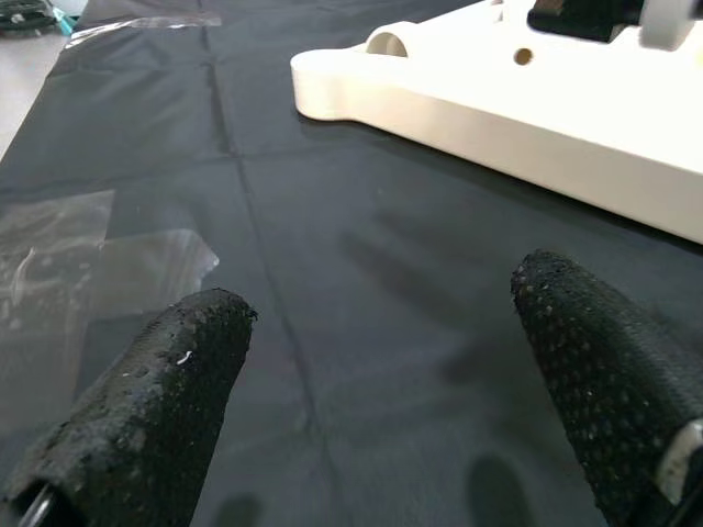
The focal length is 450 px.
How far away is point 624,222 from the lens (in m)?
0.242

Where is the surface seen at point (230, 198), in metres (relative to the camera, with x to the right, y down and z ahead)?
(-0.070, -0.035, 0.247)

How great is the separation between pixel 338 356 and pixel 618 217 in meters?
0.179

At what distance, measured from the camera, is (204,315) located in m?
0.080

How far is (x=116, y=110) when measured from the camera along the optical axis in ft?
1.057

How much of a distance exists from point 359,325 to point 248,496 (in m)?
0.076

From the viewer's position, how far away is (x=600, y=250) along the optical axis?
224mm

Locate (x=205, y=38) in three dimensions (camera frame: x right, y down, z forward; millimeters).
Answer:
(-151, -223, 443)

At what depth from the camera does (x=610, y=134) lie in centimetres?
23.5

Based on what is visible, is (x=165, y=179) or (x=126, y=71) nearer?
(x=165, y=179)

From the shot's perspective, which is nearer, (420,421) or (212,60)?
(420,421)

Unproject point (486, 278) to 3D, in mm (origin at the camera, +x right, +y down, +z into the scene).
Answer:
(61, 8, 209)

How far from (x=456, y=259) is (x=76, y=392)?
0.168 metres

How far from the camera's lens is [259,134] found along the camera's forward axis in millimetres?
301

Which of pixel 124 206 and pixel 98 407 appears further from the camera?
pixel 124 206

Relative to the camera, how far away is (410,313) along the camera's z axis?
19.2 centimetres

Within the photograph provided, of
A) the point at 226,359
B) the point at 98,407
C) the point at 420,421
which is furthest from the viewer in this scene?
the point at 420,421

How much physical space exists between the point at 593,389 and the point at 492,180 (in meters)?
0.214

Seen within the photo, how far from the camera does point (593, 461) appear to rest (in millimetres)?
71

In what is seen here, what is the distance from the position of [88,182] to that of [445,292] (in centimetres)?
21.0

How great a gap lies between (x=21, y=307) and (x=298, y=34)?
381 mm

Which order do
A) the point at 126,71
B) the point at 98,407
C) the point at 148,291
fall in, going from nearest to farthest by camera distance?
the point at 98,407
the point at 148,291
the point at 126,71

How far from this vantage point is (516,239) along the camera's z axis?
22.9 cm
